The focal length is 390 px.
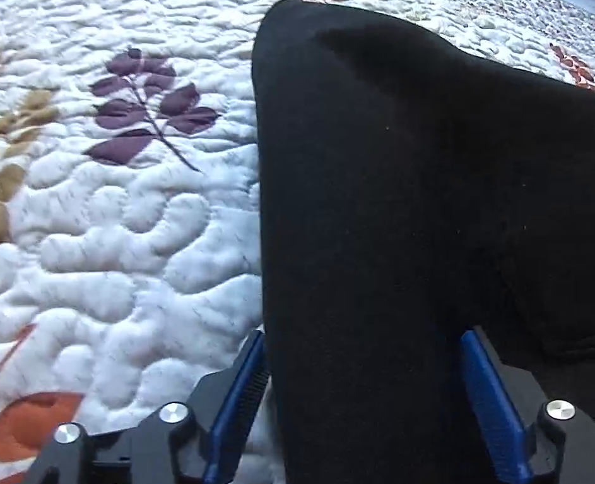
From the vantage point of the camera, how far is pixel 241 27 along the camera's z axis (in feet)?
0.682

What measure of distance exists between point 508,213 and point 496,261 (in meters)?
0.020

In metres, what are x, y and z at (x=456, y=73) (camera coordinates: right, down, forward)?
(0.060, -0.067, 0.132)

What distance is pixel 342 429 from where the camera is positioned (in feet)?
0.300

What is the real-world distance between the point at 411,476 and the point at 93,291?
0.117 meters

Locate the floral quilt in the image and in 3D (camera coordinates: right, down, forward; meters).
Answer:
(81,217), at (-0.084, -0.009, 0.133)

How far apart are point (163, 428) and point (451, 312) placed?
0.087 m

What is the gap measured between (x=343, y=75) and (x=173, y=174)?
76mm

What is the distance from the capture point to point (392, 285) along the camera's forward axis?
107 mm

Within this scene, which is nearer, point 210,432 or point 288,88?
point 210,432

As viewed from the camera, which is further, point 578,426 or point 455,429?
point 455,429

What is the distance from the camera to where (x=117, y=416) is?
0.105 meters

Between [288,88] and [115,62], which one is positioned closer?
[288,88]

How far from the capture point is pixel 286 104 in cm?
12.5

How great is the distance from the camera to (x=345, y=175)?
0.115 m

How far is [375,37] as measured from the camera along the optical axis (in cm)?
13.3

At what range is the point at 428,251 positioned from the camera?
0.377 ft

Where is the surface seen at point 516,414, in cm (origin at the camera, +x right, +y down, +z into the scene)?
(4.7, 3.9, 6.9)
